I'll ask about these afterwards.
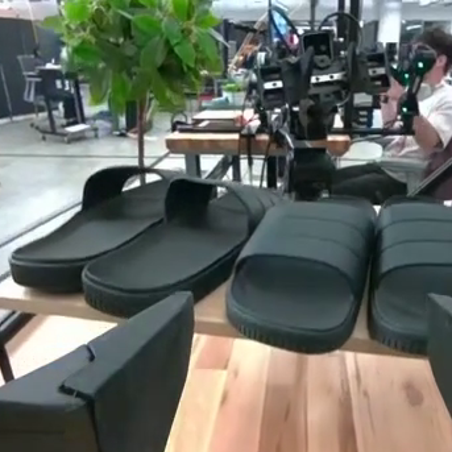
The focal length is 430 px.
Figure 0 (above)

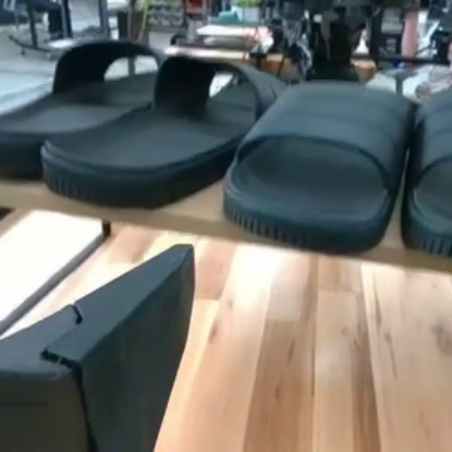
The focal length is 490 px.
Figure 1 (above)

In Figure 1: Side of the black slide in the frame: right.
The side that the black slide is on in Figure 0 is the right.
